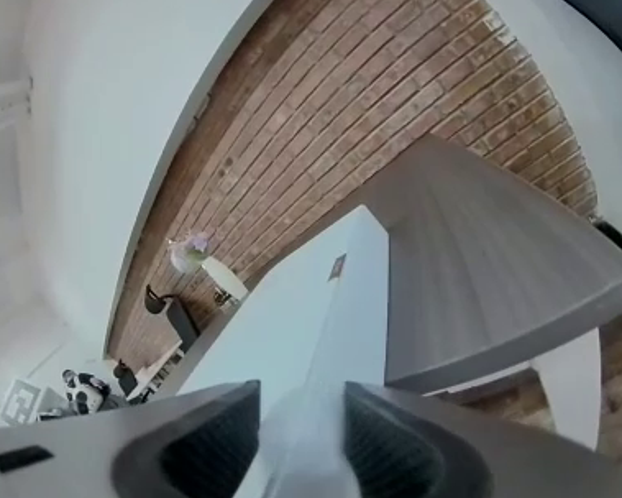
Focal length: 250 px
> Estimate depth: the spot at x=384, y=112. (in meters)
0.768 m
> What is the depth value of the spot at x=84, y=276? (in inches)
72.3 in
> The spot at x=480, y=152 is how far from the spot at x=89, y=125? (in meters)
1.786 m
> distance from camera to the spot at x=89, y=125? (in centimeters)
97.0 cm
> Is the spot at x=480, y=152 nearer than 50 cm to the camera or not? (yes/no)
no
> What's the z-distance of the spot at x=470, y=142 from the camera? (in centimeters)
72.4 cm
